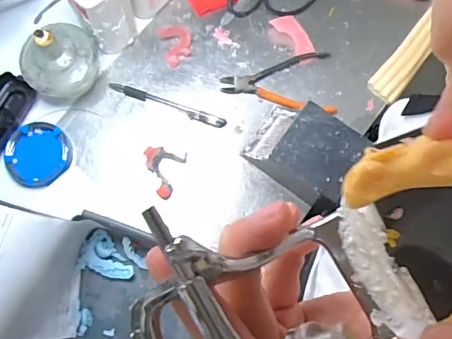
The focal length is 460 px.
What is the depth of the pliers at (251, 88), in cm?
61.4
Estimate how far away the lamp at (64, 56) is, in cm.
55.8
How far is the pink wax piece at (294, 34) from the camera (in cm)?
63.1
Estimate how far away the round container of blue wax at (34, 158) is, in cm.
57.4
